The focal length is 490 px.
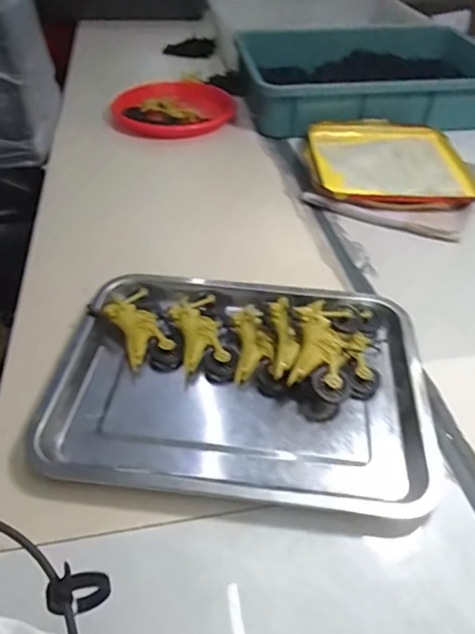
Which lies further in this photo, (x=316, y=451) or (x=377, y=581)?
(x=316, y=451)

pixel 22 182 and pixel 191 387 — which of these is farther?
pixel 22 182

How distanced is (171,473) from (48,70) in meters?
0.846

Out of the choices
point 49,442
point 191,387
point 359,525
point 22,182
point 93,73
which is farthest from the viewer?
point 93,73

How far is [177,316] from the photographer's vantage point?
0.527m

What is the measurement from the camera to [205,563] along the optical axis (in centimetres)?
36.2

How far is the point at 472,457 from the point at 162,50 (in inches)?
48.51

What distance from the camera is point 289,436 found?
45.2 cm

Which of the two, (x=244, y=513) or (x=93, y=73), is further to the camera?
(x=93, y=73)

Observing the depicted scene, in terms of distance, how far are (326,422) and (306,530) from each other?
0.107 metres

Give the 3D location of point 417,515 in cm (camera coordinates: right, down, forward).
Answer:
(14.2, 15.6, 38.3)

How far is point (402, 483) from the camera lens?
1.337 feet

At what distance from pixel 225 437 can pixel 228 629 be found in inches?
6.02

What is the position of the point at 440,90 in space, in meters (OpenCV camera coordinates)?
(0.375, -0.417, 0.895)

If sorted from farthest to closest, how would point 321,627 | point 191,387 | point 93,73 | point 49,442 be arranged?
1. point 93,73
2. point 191,387
3. point 49,442
4. point 321,627

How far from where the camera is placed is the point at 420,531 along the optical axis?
383 millimetres

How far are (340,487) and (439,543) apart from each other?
0.273 feet

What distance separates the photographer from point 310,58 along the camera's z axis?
1.109 meters

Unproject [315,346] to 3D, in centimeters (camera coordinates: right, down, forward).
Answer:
(7.5, 2.8, 46.7)

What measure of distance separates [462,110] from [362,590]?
2.871 feet

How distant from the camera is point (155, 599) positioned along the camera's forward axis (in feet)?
1.139

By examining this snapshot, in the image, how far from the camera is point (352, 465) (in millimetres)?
426

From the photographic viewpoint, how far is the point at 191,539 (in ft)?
1.230
